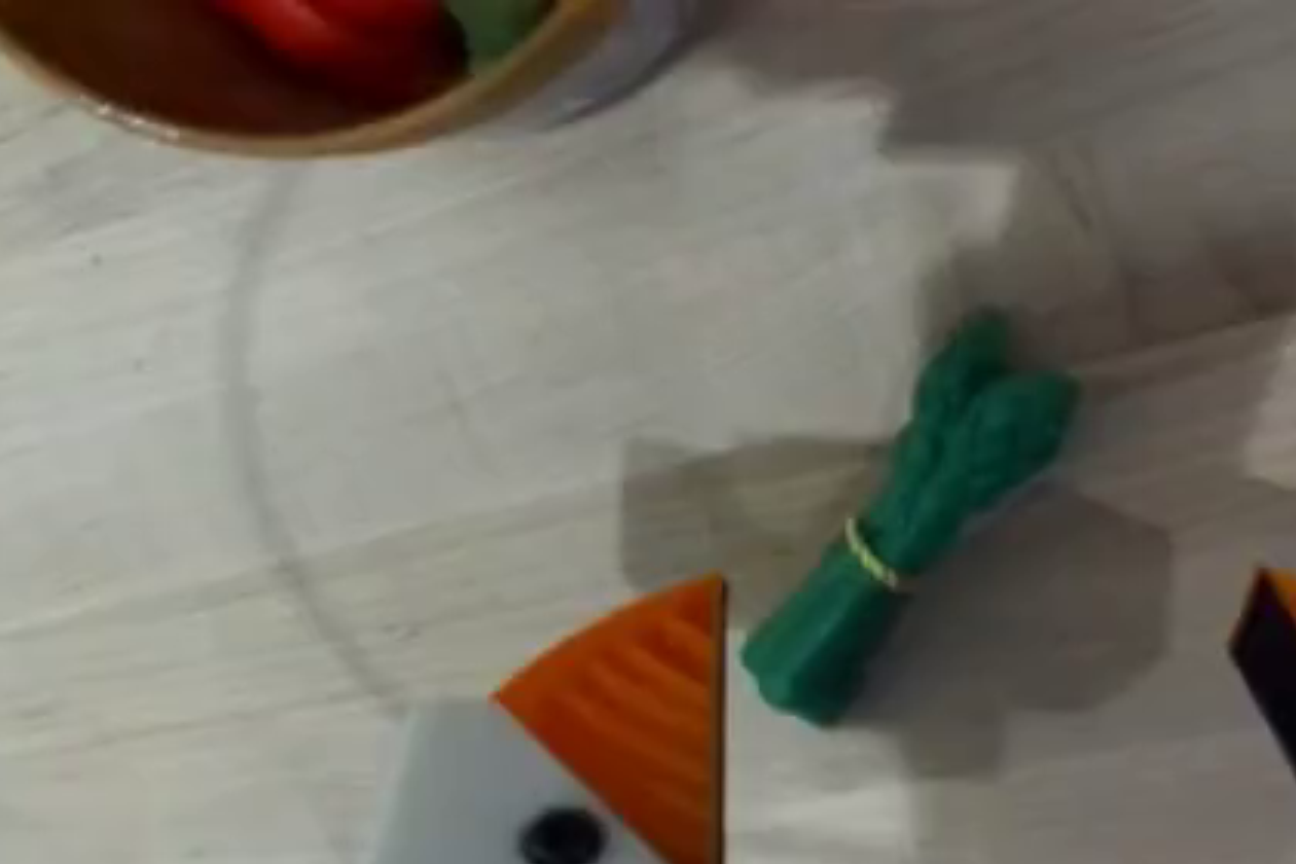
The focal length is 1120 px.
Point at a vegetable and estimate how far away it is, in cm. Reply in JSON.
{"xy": [911, 516], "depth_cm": 23.7}
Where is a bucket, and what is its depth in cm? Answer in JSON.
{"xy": [322, 63], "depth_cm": 20.8}
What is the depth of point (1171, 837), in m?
0.273
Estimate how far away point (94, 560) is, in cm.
30.7
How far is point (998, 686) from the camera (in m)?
0.269
